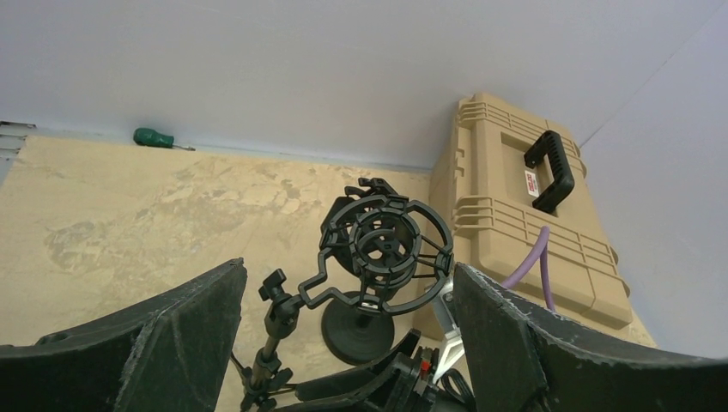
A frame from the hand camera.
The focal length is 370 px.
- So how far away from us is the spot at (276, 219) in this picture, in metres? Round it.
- 0.62 m or so.
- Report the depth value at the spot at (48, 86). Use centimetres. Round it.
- Its depth is about 55 cm.
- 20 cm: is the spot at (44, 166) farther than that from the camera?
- yes
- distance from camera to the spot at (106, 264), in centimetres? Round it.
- 48 cm from the camera.
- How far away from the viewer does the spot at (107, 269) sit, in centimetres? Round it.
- Around 48 cm.
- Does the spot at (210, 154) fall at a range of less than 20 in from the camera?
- no
